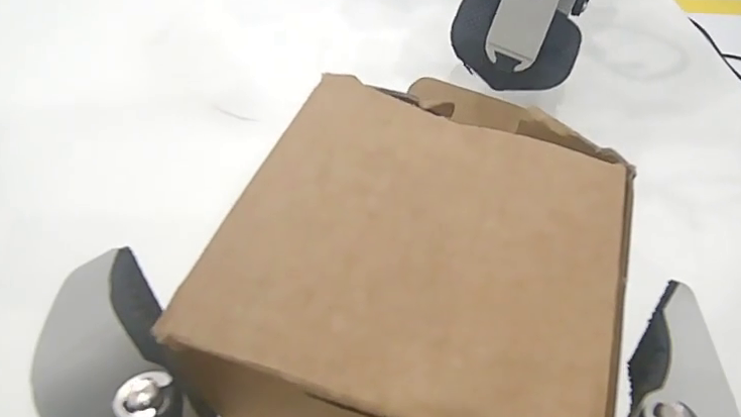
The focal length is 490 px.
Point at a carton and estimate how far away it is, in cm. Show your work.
Location: (424, 270)
Edges: (223, 221), (619, 355)
Size in pixels = sqrt((619 - 223)^2 + (355 - 221)^2) = 418 px
Actual size: about 8.0 cm
Distance from the camera = focal length * actual size / size in pixels = 490 * 8.0 / 418 = 9.4 cm
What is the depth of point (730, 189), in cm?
24.2
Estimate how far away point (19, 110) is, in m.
0.212
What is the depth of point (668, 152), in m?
0.250
